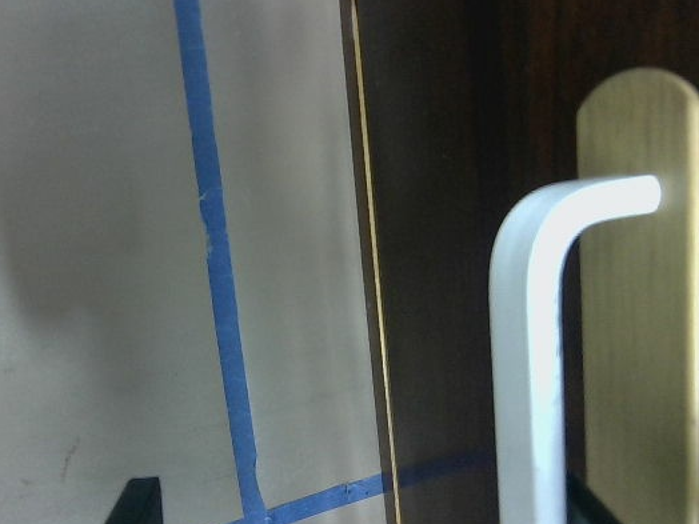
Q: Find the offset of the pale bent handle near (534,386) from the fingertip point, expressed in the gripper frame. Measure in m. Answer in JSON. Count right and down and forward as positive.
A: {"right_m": 0.035, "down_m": -0.037, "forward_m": -0.032}
